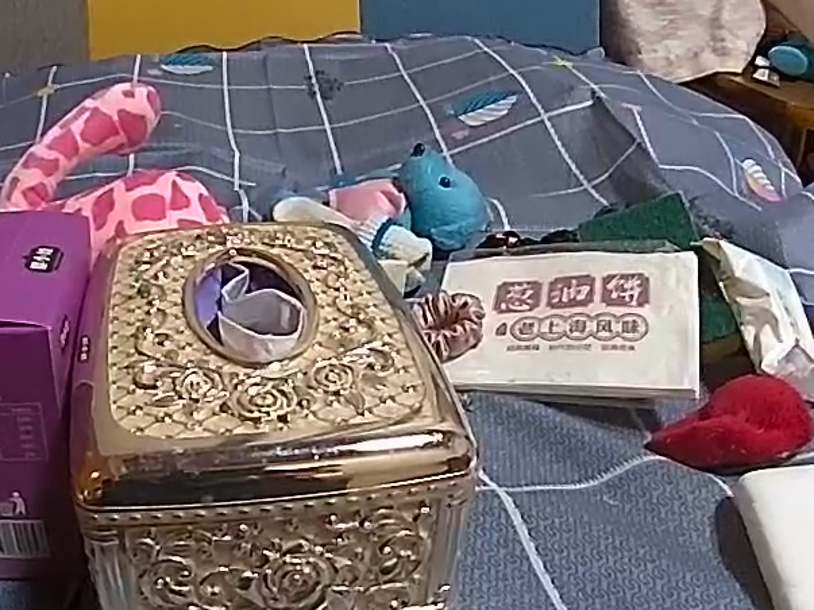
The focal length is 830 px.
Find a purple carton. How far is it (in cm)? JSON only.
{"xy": [0, 389], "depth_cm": 26.4}
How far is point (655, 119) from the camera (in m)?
0.746
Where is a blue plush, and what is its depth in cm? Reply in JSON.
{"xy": [442, 196], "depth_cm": 54.6}
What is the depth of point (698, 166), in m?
0.713
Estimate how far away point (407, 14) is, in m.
1.070
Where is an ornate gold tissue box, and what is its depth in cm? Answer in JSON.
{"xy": [270, 456], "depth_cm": 22.2}
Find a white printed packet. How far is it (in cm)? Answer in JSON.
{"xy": [574, 335], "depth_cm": 41.7}
